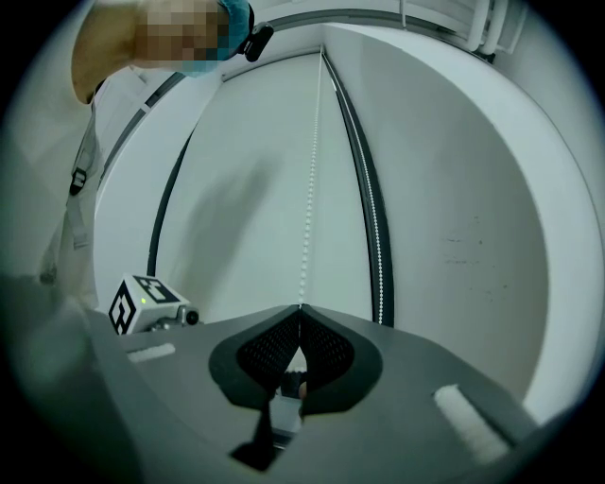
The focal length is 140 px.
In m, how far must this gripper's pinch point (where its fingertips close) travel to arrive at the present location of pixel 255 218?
0.251

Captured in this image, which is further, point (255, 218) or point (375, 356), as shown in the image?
point (255, 218)

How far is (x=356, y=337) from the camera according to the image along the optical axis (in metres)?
0.061

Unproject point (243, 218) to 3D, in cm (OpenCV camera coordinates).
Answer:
(-14.1, -4.7, 32.0)

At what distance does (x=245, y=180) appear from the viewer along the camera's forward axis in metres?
0.345

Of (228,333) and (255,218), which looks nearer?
(228,333)

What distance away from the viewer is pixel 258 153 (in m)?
0.361

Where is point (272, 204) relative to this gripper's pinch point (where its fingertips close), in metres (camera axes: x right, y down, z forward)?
(-0.062, -0.130, 0.207)

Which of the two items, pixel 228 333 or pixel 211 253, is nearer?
pixel 228 333

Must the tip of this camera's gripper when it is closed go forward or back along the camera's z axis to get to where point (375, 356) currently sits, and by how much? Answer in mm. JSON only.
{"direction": "back", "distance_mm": 60}

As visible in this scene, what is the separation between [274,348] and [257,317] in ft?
0.073

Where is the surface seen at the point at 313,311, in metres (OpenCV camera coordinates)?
(0.007, 0.051, 0.094)

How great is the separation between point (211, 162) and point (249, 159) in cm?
16.7

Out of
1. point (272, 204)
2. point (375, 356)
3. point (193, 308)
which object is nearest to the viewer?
point (375, 356)

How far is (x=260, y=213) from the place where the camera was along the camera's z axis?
31.5 cm

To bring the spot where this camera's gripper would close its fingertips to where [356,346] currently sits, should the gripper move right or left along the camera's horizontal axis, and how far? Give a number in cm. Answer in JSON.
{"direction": "right", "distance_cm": 3.2}

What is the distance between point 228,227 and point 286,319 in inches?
11.98

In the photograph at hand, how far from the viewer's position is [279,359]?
7.7 centimetres

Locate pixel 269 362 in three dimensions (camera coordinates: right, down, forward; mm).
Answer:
(-20, 74, 69)

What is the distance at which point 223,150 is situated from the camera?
1.319 feet

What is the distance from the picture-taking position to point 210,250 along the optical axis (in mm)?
323

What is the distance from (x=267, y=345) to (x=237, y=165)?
0.438 metres

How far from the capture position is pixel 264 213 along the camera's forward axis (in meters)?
0.313

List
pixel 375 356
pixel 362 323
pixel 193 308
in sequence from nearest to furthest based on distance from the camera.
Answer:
pixel 375 356 → pixel 362 323 → pixel 193 308

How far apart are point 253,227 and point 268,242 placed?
5.3 cm

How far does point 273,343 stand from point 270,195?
11.89 inches

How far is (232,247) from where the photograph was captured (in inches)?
12.25
